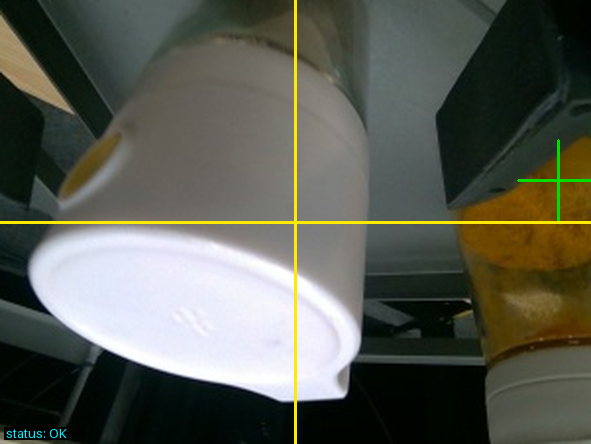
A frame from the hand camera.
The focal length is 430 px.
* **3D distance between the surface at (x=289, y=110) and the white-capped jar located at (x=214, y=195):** 25 mm
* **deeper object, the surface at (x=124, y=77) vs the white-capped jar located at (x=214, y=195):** The surface at (x=124, y=77)
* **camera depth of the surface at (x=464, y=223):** 178 mm
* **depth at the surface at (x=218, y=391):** 2101 mm
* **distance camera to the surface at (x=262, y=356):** 85 mm
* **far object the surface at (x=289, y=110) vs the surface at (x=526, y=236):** The surface at (x=526, y=236)
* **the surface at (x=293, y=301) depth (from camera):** 68 mm
